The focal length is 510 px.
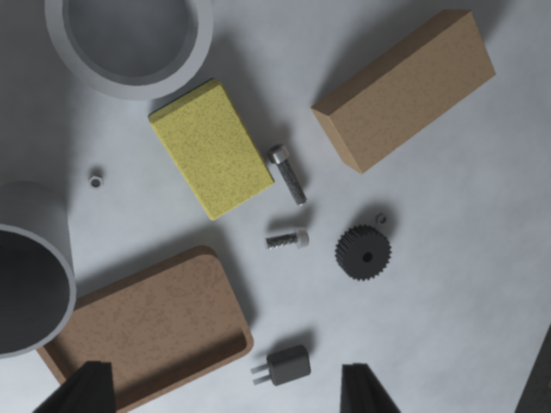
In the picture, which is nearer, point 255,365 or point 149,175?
point 149,175

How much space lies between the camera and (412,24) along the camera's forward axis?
1.303 ft

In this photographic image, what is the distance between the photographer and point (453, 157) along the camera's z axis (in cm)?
45.1

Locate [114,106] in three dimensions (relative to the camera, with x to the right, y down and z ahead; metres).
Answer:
(-0.111, -0.070, 0.354)

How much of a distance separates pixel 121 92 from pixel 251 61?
0.346 feet

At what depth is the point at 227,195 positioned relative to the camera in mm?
372

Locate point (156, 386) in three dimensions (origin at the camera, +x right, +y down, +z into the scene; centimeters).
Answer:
(-10.0, 15.2, 43.0)

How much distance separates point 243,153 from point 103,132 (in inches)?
3.88

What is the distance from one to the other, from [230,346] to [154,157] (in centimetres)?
18.1

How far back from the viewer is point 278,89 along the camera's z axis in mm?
384

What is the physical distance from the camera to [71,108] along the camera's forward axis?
34.6cm

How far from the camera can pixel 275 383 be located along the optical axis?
1.498ft

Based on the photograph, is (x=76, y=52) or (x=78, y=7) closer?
(x=76, y=52)

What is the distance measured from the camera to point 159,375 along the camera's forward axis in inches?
17.16

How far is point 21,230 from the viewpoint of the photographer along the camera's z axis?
0.842ft

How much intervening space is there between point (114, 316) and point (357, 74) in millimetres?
269

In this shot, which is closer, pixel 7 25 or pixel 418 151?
pixel 7 25
